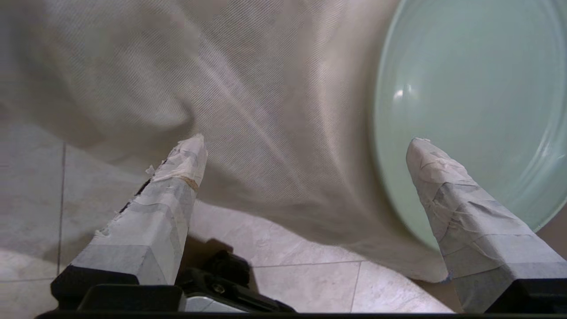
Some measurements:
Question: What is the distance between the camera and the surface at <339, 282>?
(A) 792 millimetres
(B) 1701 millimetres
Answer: A

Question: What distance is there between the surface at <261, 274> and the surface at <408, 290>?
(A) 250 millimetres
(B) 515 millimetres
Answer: B

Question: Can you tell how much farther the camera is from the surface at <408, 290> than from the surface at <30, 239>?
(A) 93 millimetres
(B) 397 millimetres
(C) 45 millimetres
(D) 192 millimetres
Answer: B

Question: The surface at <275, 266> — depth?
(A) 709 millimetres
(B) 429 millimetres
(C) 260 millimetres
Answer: A

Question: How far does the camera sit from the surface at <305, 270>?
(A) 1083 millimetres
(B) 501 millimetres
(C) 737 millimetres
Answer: C

